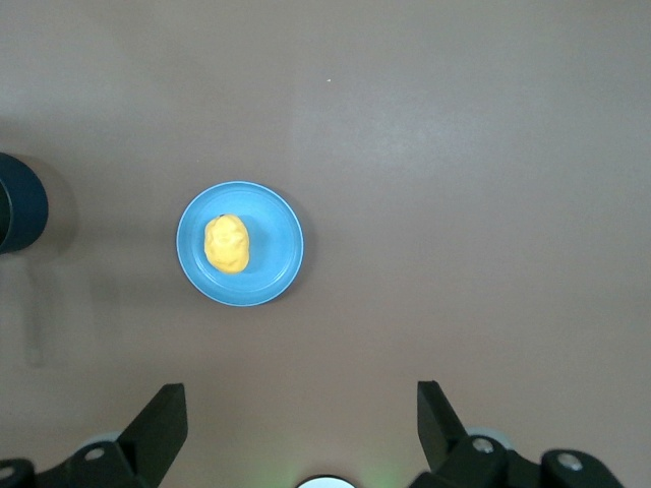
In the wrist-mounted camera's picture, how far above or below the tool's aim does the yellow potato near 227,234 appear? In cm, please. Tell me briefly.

A correction of 2.8 cm up.

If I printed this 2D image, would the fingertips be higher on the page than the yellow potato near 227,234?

No.

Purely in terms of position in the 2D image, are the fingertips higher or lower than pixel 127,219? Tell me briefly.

In the 2D image, the fingertips appear lower than pixel 127,219.

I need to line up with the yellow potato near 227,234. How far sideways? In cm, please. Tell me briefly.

Approximately 13.2 cm to the left.

